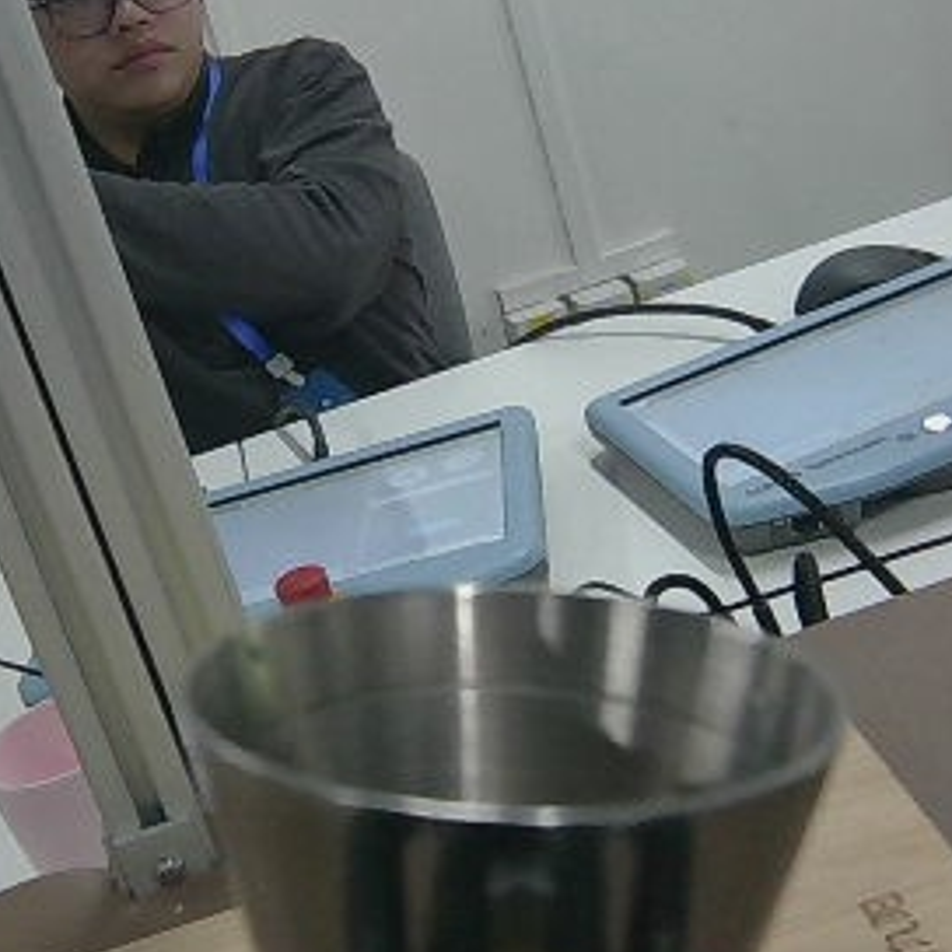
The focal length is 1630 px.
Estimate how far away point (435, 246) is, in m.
1.547
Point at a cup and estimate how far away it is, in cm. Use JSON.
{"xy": [29, 764], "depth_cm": 70.2}
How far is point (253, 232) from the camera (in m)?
1.294
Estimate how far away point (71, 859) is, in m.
0.676
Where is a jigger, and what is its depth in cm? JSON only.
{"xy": [512, 813], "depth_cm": 13.1}
